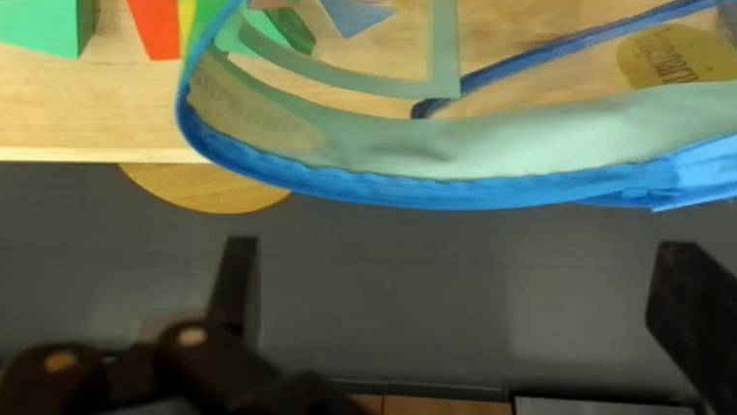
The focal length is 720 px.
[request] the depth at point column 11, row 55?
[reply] Approximately 0.58 m
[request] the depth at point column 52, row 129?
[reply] Approximately 0.64 m
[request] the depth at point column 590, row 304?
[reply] Approximately 2.10 m
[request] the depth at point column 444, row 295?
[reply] Approximately 2.13 m
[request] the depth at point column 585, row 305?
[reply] Approximately 2.11 m
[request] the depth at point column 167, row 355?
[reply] Approximately 0.11 m
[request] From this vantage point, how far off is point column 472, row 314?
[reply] Approximately 2.18 m
